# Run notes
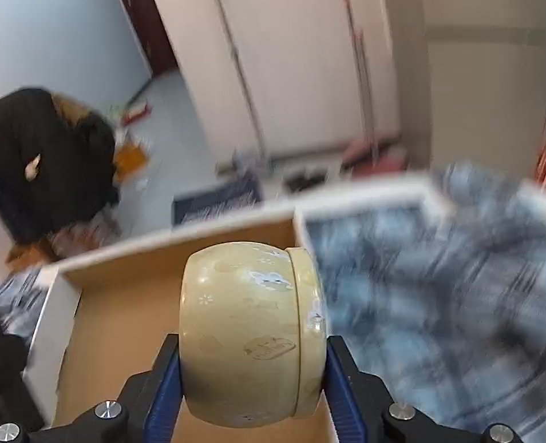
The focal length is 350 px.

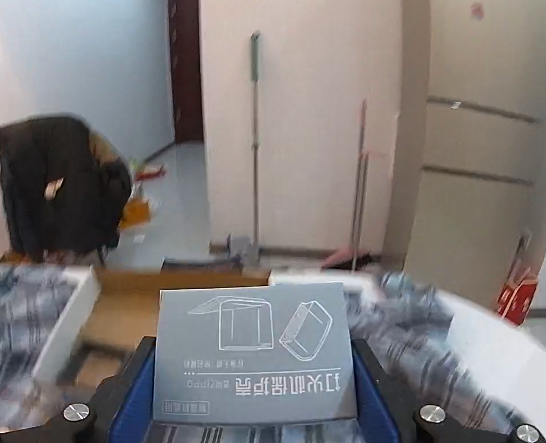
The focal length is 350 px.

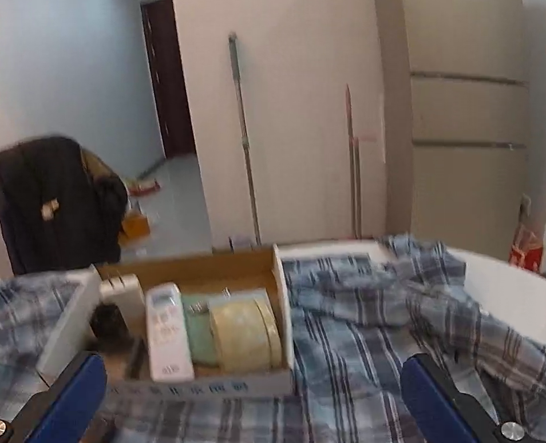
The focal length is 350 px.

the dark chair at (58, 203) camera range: 131.7 cm.
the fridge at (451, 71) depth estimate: 104.6 cm.
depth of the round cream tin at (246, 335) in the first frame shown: 9.4 cm.
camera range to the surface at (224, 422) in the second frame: 8.9 cm.
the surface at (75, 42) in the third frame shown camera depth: 242.6 cm.
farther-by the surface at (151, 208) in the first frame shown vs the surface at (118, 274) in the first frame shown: 148.2 cm.
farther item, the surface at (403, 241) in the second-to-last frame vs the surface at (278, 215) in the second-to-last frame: The surface at (278, 215) in the second-to-last frame.
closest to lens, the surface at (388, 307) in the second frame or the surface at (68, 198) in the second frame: The surface at (388, 307) in the second frame.
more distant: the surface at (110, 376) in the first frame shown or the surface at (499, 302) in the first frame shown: The surface at (110, 376) in the first frame shown.
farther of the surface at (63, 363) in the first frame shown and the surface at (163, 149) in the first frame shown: The surface at (163, 149) in the first frame shown.
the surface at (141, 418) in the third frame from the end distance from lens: 6.9 cm.
